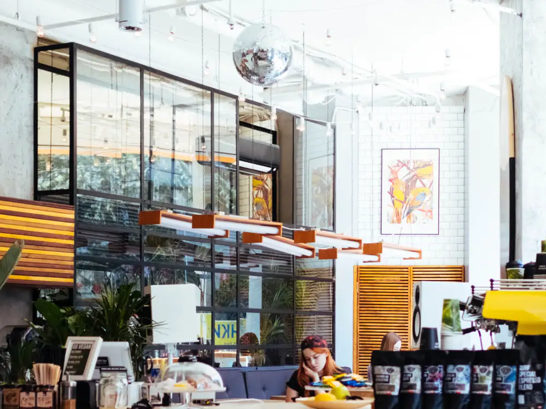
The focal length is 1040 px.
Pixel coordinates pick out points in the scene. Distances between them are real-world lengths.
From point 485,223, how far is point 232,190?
13.0 ft

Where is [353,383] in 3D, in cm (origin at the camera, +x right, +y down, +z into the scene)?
(39, 88, 510)

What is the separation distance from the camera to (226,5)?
11304mm

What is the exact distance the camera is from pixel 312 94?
49.8ft

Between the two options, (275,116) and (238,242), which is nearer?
(275,116)

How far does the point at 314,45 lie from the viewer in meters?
12.9

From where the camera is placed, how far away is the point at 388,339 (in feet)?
30.7

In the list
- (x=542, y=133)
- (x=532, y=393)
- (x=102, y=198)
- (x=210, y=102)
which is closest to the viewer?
(x=532, y=393)

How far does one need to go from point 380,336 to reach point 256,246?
262 centimetres

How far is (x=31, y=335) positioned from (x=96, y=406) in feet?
19.1

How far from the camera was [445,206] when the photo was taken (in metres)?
15.2

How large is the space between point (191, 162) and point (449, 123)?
463cm

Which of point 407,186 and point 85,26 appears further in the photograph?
point 407,186

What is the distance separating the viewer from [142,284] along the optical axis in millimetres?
11604

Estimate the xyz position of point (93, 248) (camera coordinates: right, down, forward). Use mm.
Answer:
(-1841, 450, 10878)

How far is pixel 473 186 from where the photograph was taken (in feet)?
49.0

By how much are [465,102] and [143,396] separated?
38.5 ft

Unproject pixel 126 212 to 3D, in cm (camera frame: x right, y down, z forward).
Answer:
(-157, 9, 1131)

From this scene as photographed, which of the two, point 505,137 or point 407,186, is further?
point 407,186

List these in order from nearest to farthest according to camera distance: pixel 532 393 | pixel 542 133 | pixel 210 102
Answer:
pixel 532 393
pixel 542 133
pixel 210 102

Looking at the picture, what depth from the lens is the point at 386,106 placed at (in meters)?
15.8

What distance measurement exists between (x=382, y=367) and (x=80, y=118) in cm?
738

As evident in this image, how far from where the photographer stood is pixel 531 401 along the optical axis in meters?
3.90
